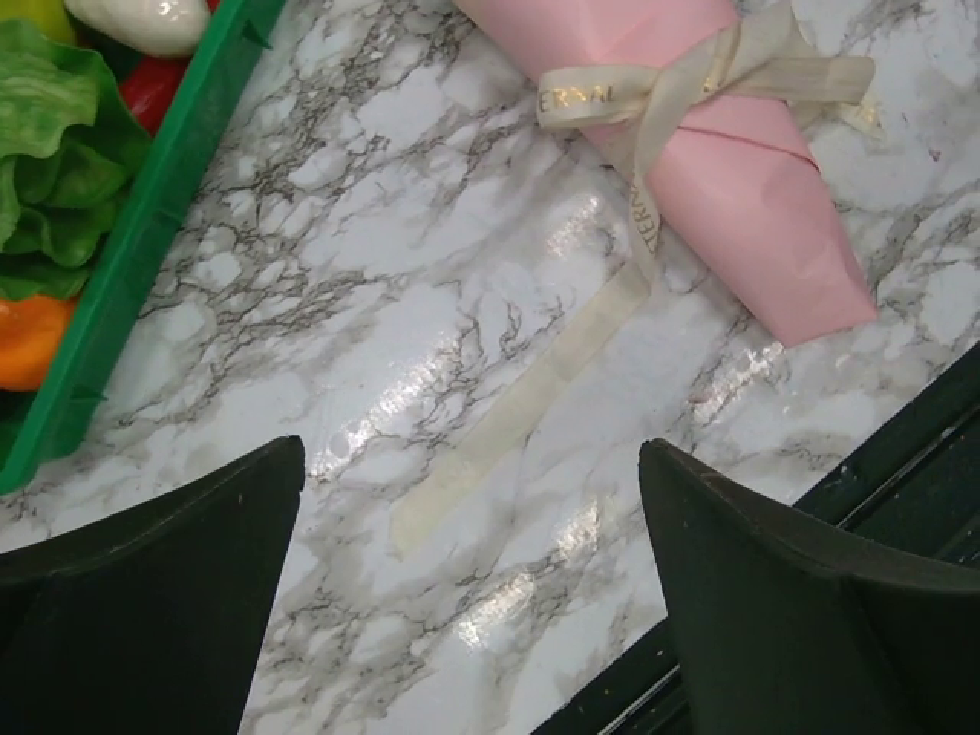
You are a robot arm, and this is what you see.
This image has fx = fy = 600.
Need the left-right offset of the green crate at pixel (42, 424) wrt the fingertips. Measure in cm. left: 24.5 centimetres
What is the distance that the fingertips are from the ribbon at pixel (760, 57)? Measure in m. 0.284 metres
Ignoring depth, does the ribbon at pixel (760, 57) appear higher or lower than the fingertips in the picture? higher
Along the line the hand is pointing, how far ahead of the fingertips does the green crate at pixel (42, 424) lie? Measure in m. 0.109 metres
